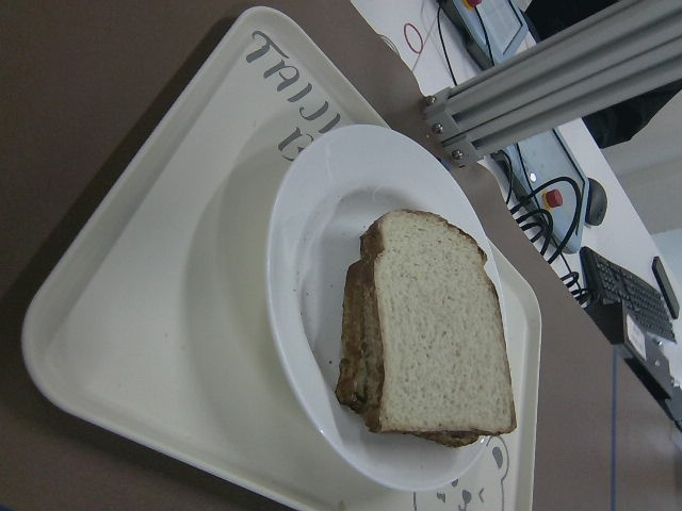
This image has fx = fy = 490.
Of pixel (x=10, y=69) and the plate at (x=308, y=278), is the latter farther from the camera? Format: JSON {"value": true}
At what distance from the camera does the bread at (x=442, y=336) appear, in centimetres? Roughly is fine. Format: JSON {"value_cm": 30}
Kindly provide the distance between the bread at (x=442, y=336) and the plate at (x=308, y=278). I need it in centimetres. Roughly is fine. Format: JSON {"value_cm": 9}
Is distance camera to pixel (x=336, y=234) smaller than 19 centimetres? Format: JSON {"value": false}
